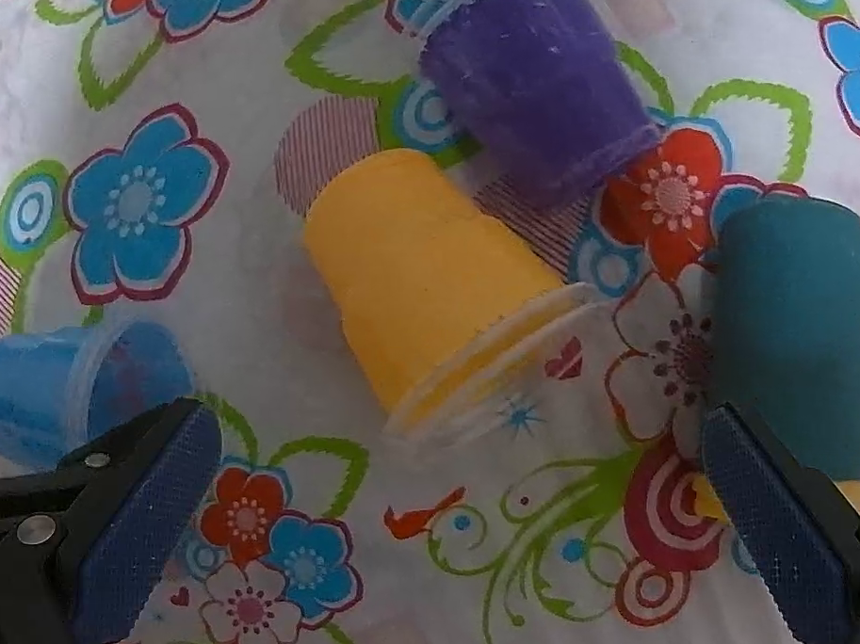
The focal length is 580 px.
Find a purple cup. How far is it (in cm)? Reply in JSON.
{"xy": [520, 56], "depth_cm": 17.8}
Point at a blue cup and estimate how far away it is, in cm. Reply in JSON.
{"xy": [54, 392], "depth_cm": 13.7}
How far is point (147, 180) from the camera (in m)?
0.23
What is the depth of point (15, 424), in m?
0.14
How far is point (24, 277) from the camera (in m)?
0.22
